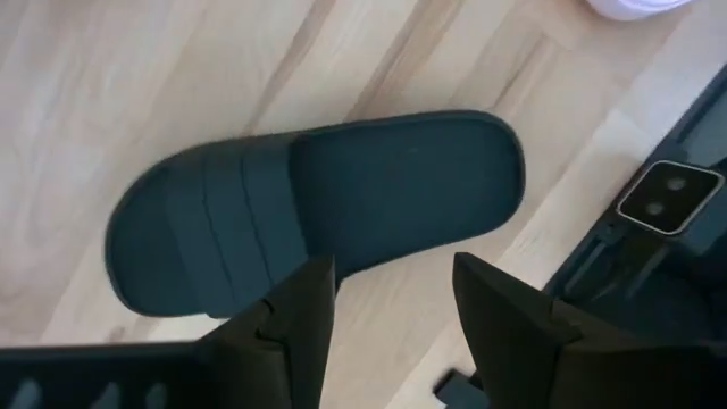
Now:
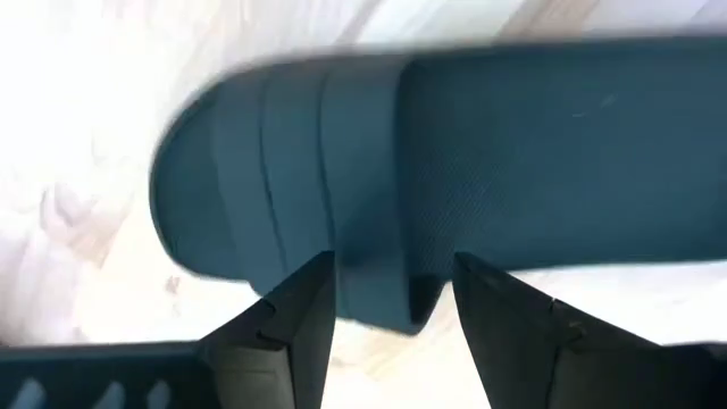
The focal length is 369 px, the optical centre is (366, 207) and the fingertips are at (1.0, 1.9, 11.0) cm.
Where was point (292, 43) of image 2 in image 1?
[210, 132]
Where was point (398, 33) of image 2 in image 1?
[283, 120]
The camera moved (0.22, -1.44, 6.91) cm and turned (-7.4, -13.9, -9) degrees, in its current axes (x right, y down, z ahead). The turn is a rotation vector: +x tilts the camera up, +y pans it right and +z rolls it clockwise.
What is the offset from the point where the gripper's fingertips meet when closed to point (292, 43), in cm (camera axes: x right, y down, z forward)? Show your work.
In image 1: (210, 132)
Lens distortion: small
With the camera's turn undone = (210, 132) rotated by (7.4, 13.9, 9) degrees = (320, 71)
Shift in x = 320 - 292 = 28 px
Pixels from centre = 320 - 366 = -46 px
Depth = (focal length * move right - pixels from centre * move ahead) / shift = (369 * 0.22 - (-46) * 6.91) / 28 = (81.18 - (-317.86)) / 28 = 399.04 / 28 = 14.3 cm
Right of the camera = (x - centre x) * depth / focal length = (292 - 366) * 14.3 / 369 = -2.9 cm
Down from the camera = (y - centre y) * depth / focal length = (43 - 207) * 14.3 / 369 = -6.4 cm
From the fingertips = (right, down, depth) - fingertips = (-2.9, -6.4, 14.3) - (1.0, 1.9, 11.0) = (-3.9, -8.3, 3.3) cm
Is that point where the fingertips would close? no
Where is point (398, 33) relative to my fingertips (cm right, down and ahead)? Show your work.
In image 1: (283, 120)
Lens distortion: small
With the camera's turn undone = (283, 120) rotated by (7.4, 13.9, 9) degrees = (391, 65)
Shift in y = 65 - 33 = 32 px
Pixels from centre = 65 - 207 = -142 px
Depth = (focal length * move down - pixels from centre * move ahead) / shift = (369 * (-1.44) - (-142) * 6.91) / 32 = (-531.36 - (-981.22)) / 32 = 449.86 / 32 = 14.1 cm
Right of the camera = (x - centre x) * depth / focal length = (398 - 366) * 14.1 / 369 = 1.2 cm
Down from the camera = (y - centre y) * depth / focal length = (33 - 207) * 14.1 / 369 = -6.6 cm
From the fingertips = (right, down, depth) - fingertips = (1.2, -6.6, 14.1) - (1.0, 1.9, 11.0) = (0.2, -8.5, 3.1) cm
Is that point where the fingertips would close? no
